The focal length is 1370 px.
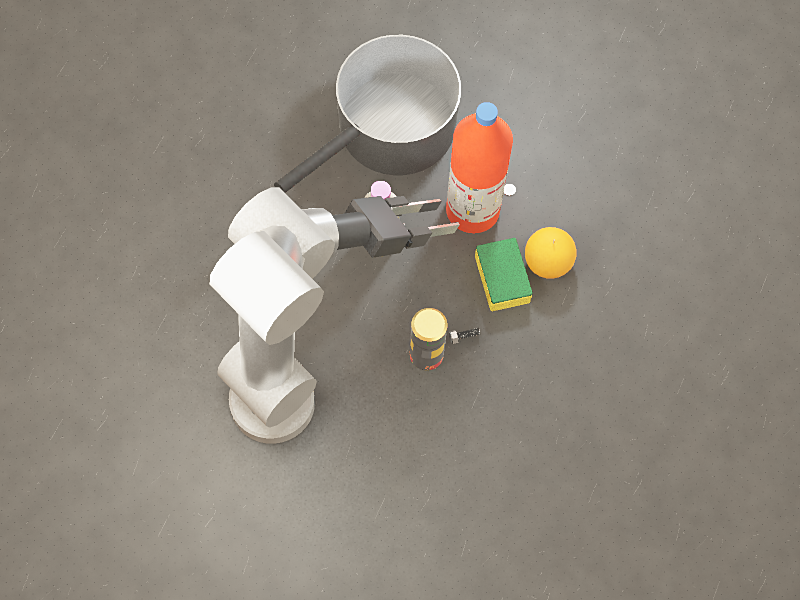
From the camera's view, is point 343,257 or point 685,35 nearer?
point 343,257

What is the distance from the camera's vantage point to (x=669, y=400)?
6.922 feet

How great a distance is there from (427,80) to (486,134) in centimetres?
37.9

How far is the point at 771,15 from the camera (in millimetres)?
2384

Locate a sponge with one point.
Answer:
[503,274]

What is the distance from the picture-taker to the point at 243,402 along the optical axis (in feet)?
6.764

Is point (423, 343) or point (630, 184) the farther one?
point (630, 184)

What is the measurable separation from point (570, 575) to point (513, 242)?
1.724 ft

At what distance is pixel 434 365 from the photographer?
2.105 meters

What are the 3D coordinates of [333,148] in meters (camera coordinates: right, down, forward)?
(-0.104, -0.236, 2.131)

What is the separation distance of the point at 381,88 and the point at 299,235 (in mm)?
592

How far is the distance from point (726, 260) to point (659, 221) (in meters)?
0.124

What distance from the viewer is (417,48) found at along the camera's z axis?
7.358ft

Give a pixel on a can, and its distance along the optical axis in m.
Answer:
(428, 338), 2.000 m

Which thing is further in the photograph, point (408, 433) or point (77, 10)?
point (77, 10)

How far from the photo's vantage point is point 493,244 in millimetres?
2166

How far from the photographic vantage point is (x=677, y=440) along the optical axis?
2.085m

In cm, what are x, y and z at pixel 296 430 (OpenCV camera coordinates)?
(-15.5, 19.6, 205.3)

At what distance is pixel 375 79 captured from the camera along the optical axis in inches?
91.24
